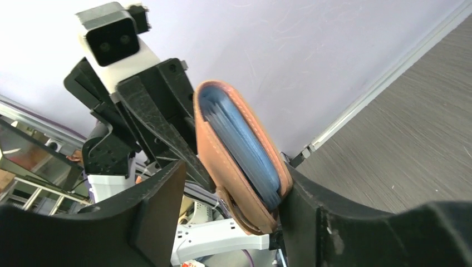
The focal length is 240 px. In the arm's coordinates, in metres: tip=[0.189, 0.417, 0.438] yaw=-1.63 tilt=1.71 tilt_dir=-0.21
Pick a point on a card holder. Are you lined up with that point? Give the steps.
Card holder: at (238, 153)
Going straight down, the gripper lands at: (228, 165)
Error right in the picture ≈ 0.023 m
Error up in the picture ≈ -0.018 m (measured parallel to the ground, though from here the point appears above the landing spot)
Picture right, in the arm's axes = (cos(yaw), sin(yaw)) = (cos(-1.63), sin(-1.63)) = (-0.059, -0.998)
Picture up, in the arm's axes = (-sin(yaw), cos(yaw)) = (0.998, -0.059)
Move = error right × picture right + error up × picture up = 0.023 × (-0.059, -0.998) + (-0.018) × (0.998, -0.059) = (-0.019, -0.022) m
New position = tip + move = (0.189, 0.417) + (-0.019, -0.022) = (0.170, 0.395) m
Distance to move = √((-0.019)² + (-0.022)²) = 0.029 m
Lined up (within 0.02 m)? 0.029 ≥ 0.02, so no
